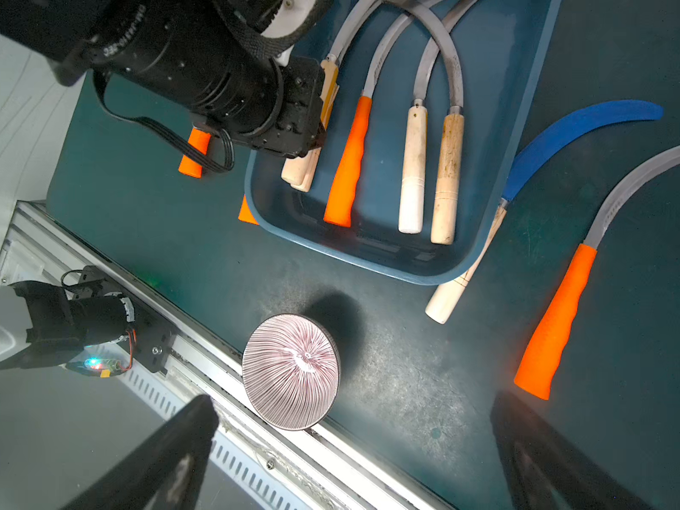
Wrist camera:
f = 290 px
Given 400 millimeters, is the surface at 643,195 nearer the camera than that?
Yes
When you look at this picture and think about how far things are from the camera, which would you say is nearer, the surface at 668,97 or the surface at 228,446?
The surface at 668,97 is the nearer one.
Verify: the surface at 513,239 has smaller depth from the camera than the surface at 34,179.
Yes
